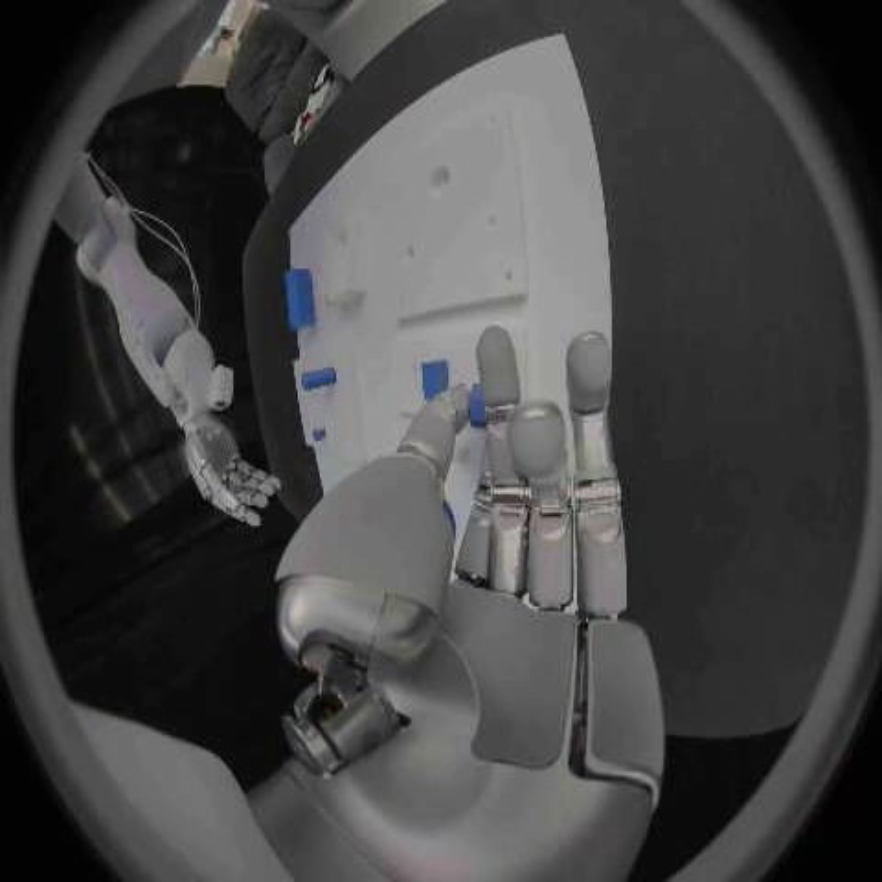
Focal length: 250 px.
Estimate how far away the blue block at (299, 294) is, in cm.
26.3
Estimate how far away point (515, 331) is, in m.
0.151
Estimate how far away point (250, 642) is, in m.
0.604
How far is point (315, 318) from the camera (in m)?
0.292
